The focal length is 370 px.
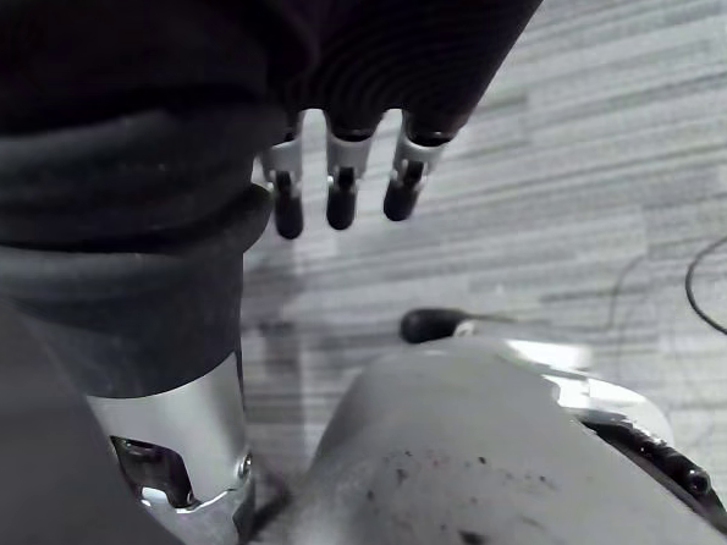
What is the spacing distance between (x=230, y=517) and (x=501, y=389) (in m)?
0.130

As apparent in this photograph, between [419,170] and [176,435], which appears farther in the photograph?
[419,170]

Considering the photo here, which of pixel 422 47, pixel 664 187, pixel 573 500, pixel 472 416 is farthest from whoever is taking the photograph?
pixel 664 187

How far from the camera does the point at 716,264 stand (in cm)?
47.6

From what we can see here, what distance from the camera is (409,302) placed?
0.594 metres

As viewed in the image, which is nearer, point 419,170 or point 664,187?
point 419,170

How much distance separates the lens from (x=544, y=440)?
4.99 inches

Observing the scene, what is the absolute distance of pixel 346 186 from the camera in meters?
0.145

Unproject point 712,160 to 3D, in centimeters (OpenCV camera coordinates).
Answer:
(44.9, -14.3, 49.3)

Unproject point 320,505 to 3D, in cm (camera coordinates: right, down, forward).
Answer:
(-1.2, 6.7, 10.3)

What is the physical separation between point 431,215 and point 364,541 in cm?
55.1

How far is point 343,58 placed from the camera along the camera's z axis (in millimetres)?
70

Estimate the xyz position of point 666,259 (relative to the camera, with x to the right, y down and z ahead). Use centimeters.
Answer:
(39.5, -1.6, 49.6)

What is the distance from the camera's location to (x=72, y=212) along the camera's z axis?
0.046 metres

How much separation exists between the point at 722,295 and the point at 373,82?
596mm

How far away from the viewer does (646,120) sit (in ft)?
1.719

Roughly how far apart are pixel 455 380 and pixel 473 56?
5.54 inches

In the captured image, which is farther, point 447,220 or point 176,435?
point 447,220

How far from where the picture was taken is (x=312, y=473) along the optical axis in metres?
0.123

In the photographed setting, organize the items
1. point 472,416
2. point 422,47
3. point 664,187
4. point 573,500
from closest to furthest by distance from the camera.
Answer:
point 422,47 < point 573,500 < point 472,416 < point 664,187

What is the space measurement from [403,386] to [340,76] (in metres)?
0.130

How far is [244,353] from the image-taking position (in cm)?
69.1

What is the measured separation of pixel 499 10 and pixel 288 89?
0.038 metres
